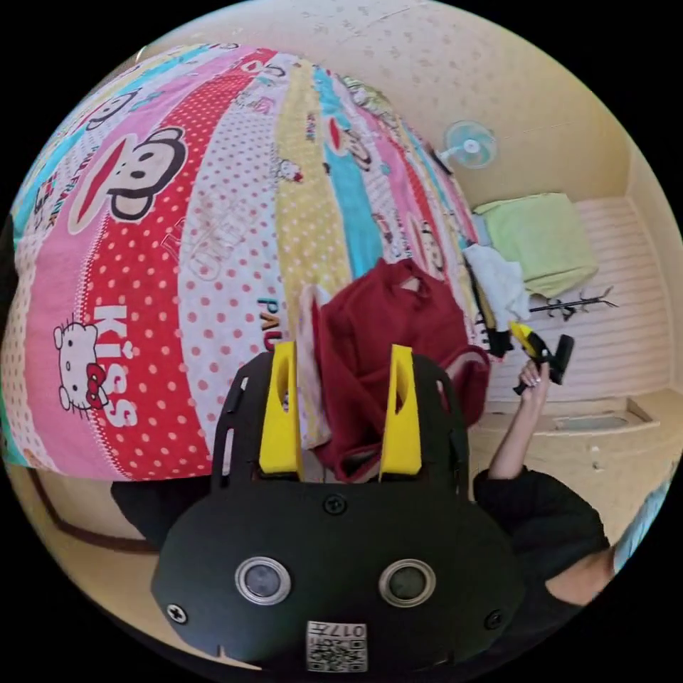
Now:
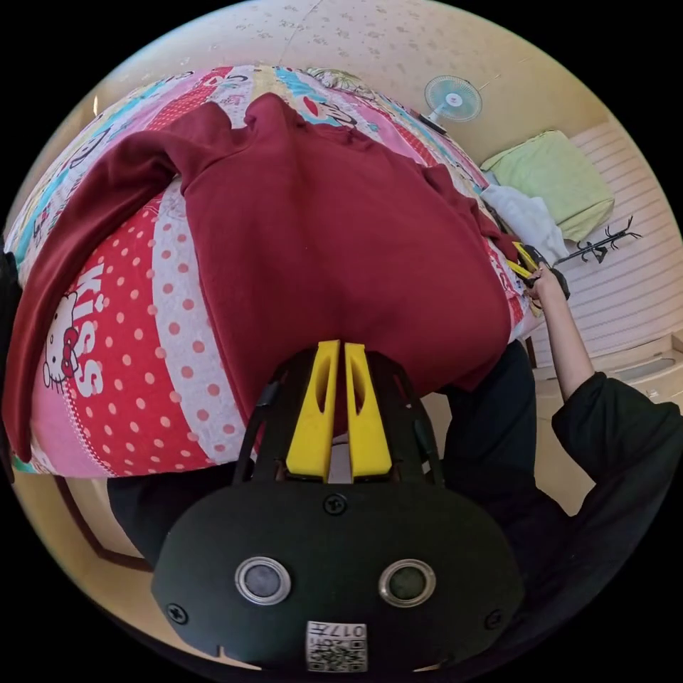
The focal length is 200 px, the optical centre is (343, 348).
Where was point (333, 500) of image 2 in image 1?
on the gripper
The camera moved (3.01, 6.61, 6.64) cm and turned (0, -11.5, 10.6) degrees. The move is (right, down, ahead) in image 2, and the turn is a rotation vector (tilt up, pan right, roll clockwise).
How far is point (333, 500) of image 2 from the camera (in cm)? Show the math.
Match in image 1: it moves with the camera, so can't triangulate
Depth by eye ~ 4.8 cm
